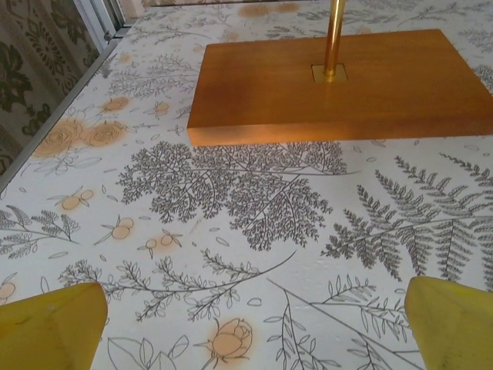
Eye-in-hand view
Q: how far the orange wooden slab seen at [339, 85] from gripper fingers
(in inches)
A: Roughly 7.3 inches
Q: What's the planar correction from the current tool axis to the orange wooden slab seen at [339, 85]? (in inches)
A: 2.6 inches to the right / 1.6 inches up
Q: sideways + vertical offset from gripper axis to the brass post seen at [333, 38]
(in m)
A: 0.058 meters to the right / 0.073 meters up
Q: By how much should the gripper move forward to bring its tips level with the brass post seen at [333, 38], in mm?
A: Roughly 170 millimeters
